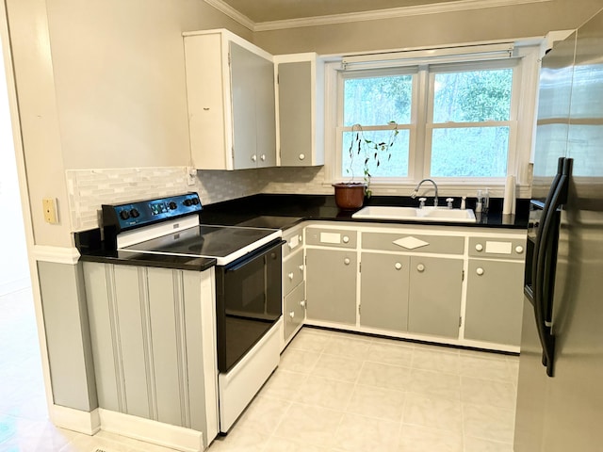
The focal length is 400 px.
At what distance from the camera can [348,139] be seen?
363 centimetres

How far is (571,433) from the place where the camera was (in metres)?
1.15

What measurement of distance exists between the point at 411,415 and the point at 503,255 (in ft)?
3.94

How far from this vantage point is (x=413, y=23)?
317 centimetres

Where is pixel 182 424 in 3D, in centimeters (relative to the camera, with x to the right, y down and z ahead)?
(-55, 92, 188)

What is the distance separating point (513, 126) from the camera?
10.3ft

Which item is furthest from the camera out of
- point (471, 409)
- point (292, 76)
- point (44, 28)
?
point (292, 76)

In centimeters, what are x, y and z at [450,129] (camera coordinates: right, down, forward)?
(122, -79, 331)

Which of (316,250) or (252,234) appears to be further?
(316,250)

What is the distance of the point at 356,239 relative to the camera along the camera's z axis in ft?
9.66

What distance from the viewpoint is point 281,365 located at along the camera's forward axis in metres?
2.63

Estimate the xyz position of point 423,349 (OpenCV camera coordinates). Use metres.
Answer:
(0.86, 0.87, 2.85)

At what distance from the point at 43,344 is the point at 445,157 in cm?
305

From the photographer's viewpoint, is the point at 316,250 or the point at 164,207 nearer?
the point at 164,207

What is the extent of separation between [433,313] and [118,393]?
2.03 meters

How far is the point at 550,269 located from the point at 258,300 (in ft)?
4.62

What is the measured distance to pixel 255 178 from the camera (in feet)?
12.3

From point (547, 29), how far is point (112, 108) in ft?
9.76

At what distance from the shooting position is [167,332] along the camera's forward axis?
1.83 meters

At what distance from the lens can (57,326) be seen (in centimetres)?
196

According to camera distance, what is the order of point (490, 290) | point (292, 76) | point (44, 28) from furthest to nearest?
point (292, 76), point (490, 290), point (44, 28)

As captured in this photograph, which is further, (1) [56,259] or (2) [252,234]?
(2) [252,234]

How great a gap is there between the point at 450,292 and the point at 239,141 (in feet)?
5.81
